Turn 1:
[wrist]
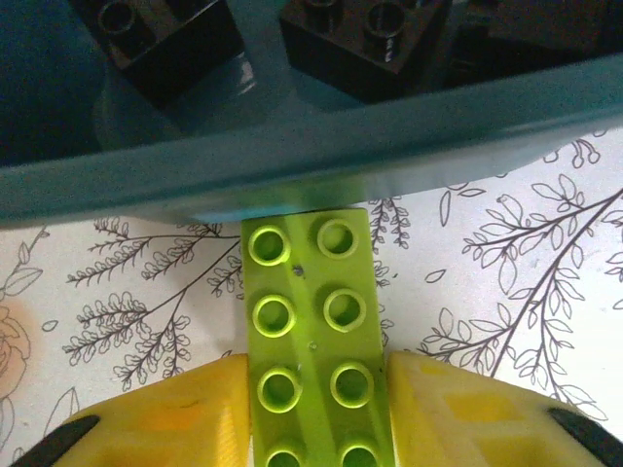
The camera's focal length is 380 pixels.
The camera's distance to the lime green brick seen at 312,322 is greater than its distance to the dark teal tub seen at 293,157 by 5.2 cm.
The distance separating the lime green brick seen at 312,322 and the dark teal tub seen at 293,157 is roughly 5.9 cm.
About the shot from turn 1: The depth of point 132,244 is 10.6 cm.
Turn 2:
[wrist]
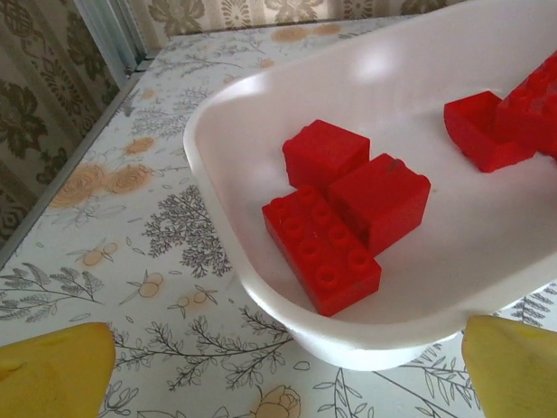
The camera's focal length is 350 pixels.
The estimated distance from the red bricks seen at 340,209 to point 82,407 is 13.0 cm.
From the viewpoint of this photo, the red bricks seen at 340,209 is 17.6 cm away.
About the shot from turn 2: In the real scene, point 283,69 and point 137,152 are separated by 14.4 cm, point to point.
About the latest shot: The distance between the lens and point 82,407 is 8.2 cm.
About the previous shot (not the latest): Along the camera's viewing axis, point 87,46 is 10.9 cm out.
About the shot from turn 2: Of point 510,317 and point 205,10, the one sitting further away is point 205,10.
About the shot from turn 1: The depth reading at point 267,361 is 8.8 cm.
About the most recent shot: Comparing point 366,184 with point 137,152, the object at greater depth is point 137,152.
